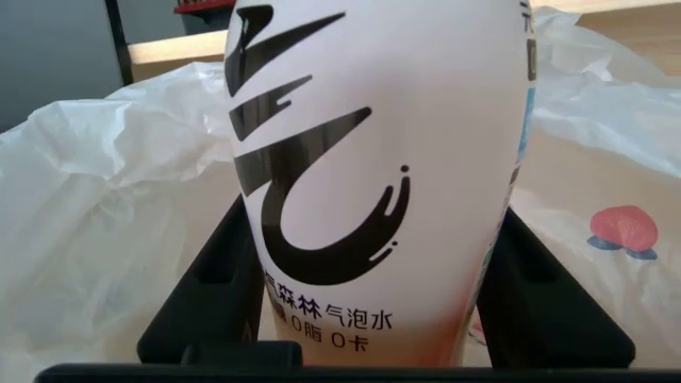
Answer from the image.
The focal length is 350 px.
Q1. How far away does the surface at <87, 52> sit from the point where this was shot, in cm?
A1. Its depth is about 34.3 cm.

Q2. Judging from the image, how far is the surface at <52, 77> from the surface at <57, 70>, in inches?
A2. I get 0.4 in.

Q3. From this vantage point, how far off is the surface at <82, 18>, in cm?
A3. Depth: 33.7 cm.

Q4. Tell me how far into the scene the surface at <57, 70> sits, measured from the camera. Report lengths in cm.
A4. Roughly 35.0 cm from the viewpoint.

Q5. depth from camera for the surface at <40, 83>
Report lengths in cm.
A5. About 35.5 cm from the camera.

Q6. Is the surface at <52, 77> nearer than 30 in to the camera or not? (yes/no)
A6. yes

